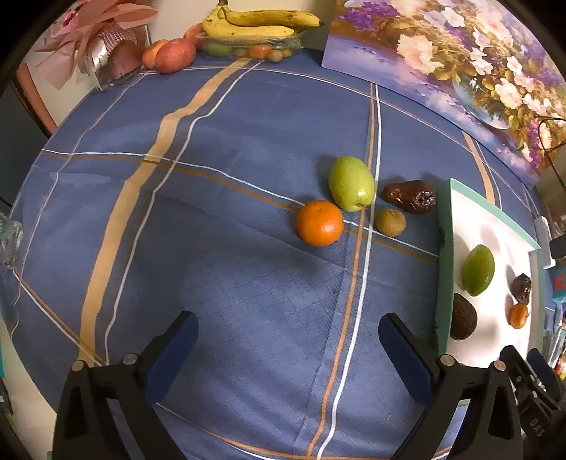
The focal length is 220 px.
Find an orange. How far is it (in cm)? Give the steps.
Pixel: (319, 219)
Endpoints: (296, 223), (343, 223)
Apparent size = 343 − 296 = 47 px
True size ≈ 3.4 cm
Depth = focal length × true size / apparent size = 220 × 3.4 / 47 = 15.9 cm
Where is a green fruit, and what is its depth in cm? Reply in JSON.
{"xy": [350, 181], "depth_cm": 15.8}
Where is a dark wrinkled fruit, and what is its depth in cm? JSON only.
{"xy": [415, 197], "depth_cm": 17.1}
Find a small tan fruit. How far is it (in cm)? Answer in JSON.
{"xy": [390, 221], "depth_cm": 16.4}
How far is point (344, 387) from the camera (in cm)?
13.8
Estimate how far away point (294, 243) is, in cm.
16.9
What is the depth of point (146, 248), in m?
0.158
